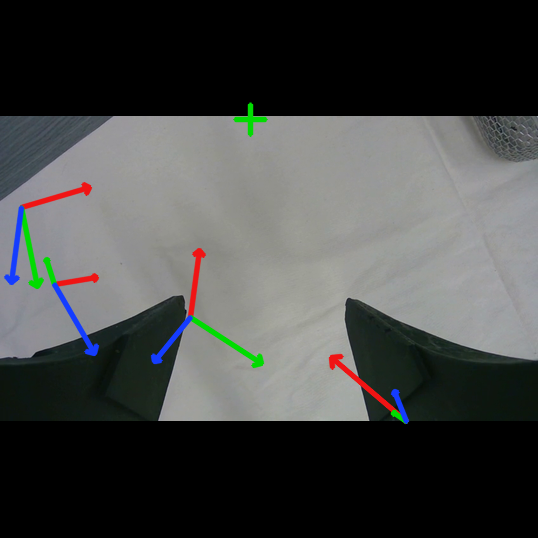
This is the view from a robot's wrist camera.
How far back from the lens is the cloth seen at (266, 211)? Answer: The cloth seen at (266, 211) appears at a camera distance of 11.4 inches.
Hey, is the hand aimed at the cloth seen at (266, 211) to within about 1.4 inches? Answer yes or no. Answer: no
